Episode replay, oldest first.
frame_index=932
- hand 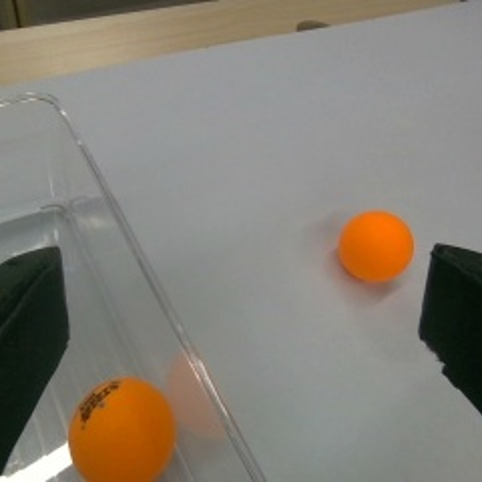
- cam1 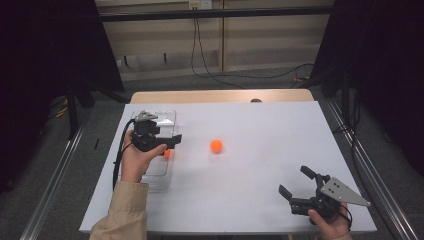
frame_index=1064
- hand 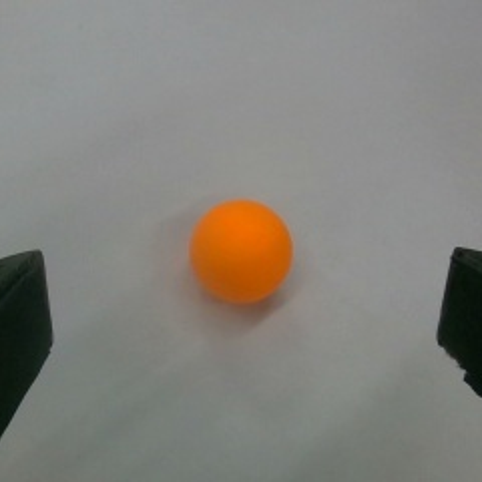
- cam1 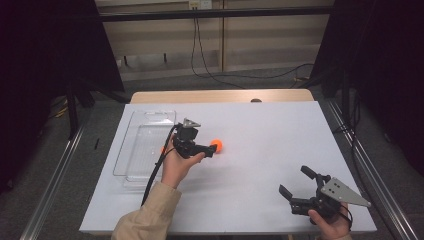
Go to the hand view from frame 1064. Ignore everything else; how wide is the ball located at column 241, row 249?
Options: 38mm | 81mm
38mm
